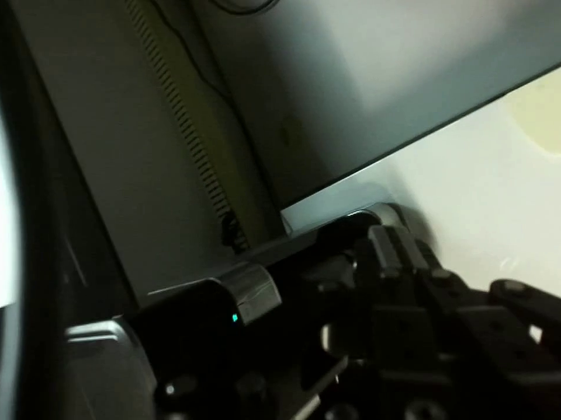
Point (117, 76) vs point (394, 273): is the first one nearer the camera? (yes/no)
no

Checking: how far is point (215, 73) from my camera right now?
About 102.3 centimeters.

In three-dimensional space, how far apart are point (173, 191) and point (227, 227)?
~13.5 centimeters

